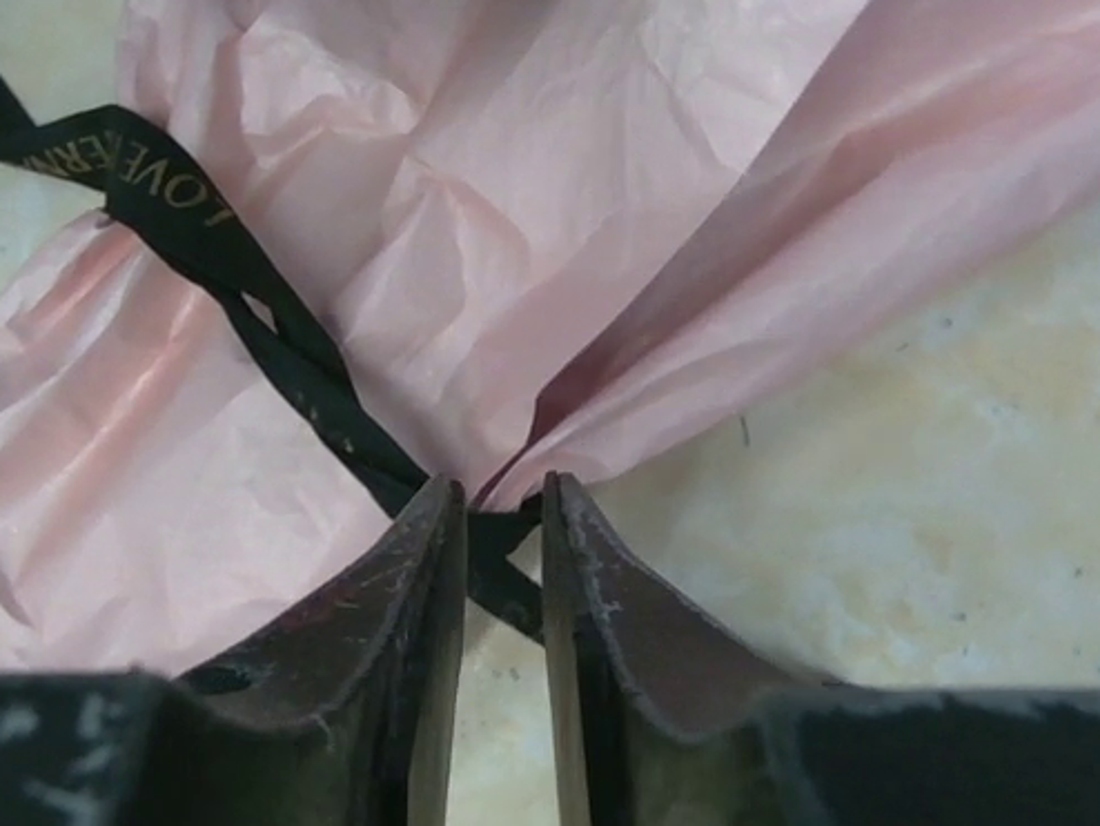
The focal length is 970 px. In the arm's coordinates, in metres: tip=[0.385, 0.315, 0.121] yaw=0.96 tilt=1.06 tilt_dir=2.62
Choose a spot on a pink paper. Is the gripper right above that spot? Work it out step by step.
Pink paper: at (602, 165)
Going straight down, the gripper lands at: (576, 512)
Gap right in the picture ≈ 0.014 m
Gap up in the picture ≈ 0.066 m
Picture right, in the arm's axes = (cos(yaw), sin(yaw)) = (cos(0.96), sin(0.96)) = (0.574, 0.819)
Picture up, in the arm's axes = (-sin(yaw), cos(yaw)) = (-0.819, 0.574)
Move = gap right × picture right + gap up × picture up = 0.014 × (0.574, 0.819) + 0.066 × (-0.819, 0.574) = (-0.046, 0.049) m
Goal = tip + move = (0.385, 0.315) + (-0.046, 0.049) = (0.339, 0.364) m
Distance to move = √((-0.046)² + 0.049²) = 0.067 m
Lined up (within 0.02 m)? 0.067 ≥ 0.02, so no
